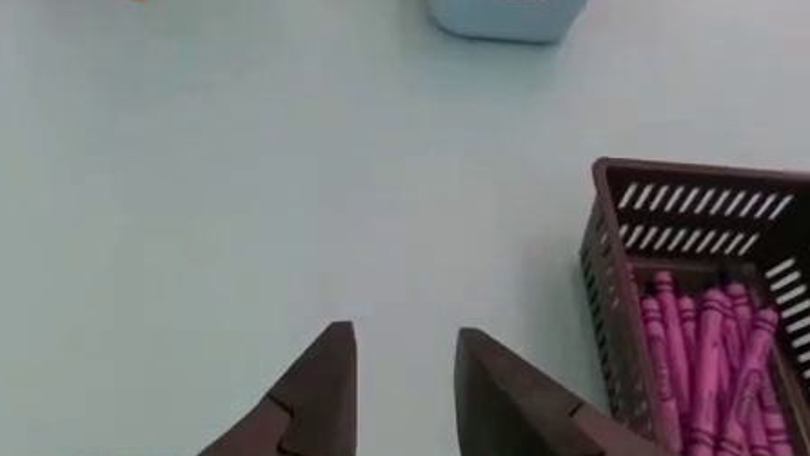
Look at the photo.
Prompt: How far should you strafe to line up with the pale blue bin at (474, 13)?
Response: 59 millimeters to the right

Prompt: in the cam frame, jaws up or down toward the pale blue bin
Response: up

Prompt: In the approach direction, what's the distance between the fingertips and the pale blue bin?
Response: 271 millimeters

